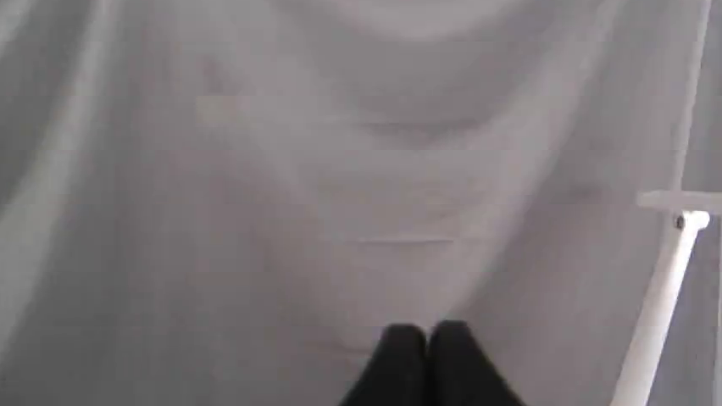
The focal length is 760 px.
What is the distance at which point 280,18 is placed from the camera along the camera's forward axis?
1.589 meters

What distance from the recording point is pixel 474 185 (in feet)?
5.204

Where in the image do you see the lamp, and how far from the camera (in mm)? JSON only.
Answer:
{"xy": [650, 339], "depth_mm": 708}

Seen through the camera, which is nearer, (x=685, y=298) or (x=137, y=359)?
(x=685, y=298)

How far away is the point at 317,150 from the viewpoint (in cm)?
165.7

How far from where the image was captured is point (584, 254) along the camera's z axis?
154.9 cm

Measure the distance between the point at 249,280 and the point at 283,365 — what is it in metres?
0.210

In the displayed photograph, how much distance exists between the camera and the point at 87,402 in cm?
187.0

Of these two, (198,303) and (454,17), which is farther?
(198,303)

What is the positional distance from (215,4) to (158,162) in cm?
37.2

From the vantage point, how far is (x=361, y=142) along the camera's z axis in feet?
5.352

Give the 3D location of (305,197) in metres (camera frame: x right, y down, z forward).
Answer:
(-0.121, -0.013, 1.683)

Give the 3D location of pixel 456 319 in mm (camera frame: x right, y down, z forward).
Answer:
(207, 252, 1650)

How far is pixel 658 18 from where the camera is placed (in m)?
1.405

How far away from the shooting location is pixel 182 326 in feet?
5.896

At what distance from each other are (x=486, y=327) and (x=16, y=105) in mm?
1111

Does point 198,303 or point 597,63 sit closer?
point 597,63

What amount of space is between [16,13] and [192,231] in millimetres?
571
